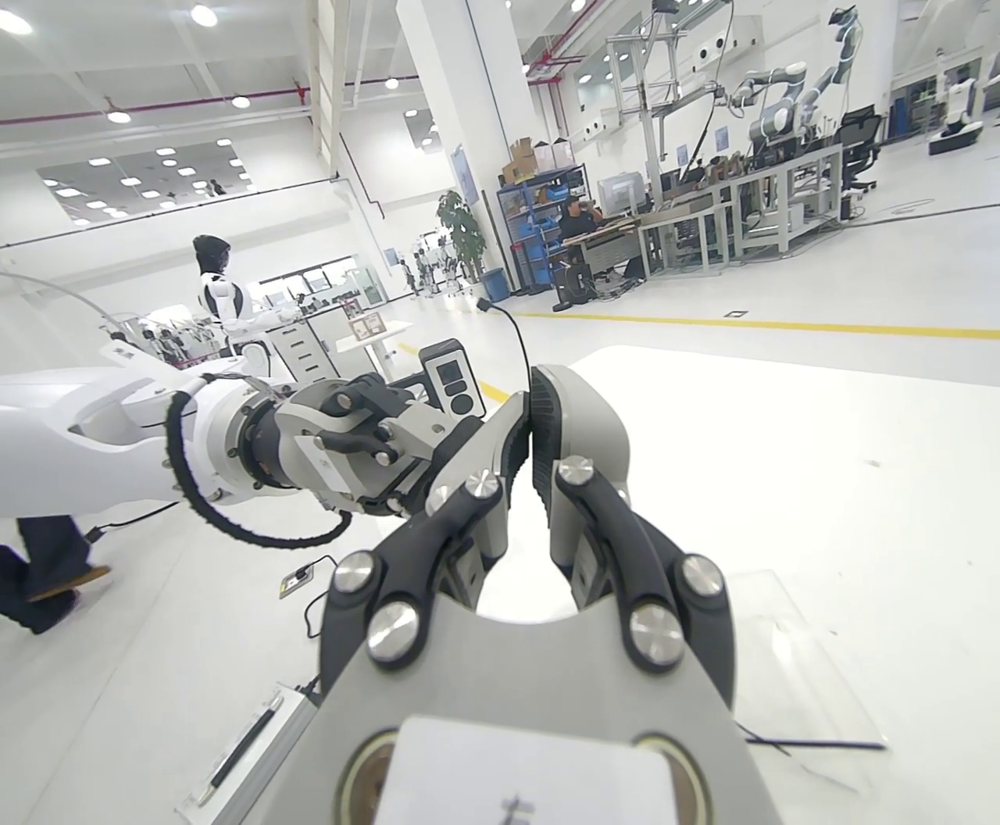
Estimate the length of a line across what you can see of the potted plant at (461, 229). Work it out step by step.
True size ≈ 128.7 cm
Opposite edges: (445, 193), (482, 273)
Apparent size = √((482 - 445)² + (273 - 193)²) = 88 px
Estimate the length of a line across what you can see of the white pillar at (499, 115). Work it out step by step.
True size ≈ 119.7 cm
Opposite edges: (440, 135), (532, 104)
Apparent size = √((532 - 440)² + (135 - 104)²) = 97 px
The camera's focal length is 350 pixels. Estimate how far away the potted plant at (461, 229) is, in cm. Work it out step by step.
Depth = focal length · true size / apparent size = 350 · 128.7 / 88 = 511.9 cm
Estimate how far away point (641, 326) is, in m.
2.863
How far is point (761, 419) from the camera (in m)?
0.424
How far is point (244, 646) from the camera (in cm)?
119.4
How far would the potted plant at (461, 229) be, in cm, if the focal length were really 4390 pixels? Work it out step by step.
Depth = focal length · true size / apparent size = 4390 · 128.7 / 88 = 6420.4 cm
